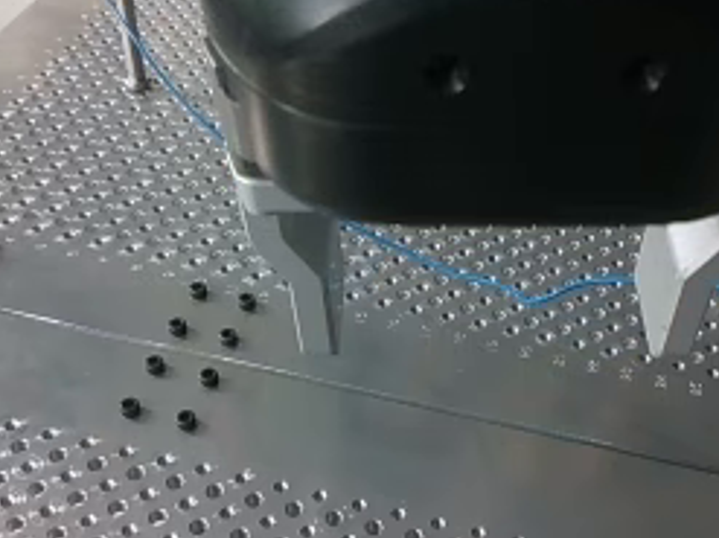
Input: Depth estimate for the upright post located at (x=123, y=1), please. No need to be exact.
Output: I'd estimate 25 in.
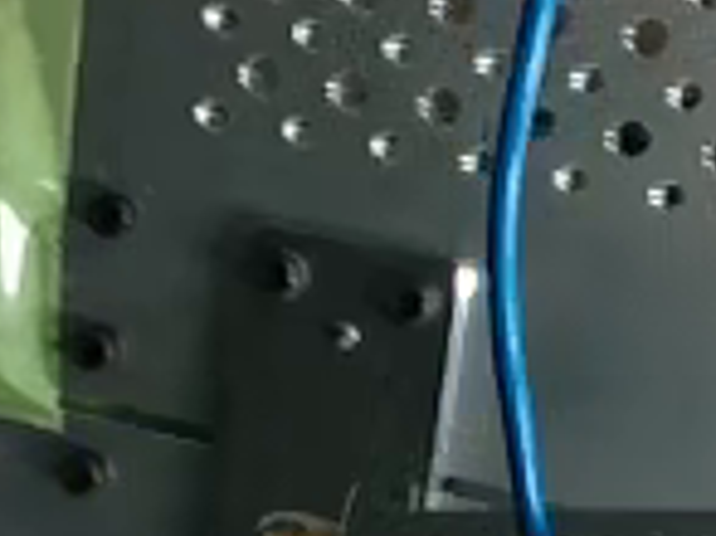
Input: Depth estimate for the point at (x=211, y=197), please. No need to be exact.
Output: I'd estimate 13 in.
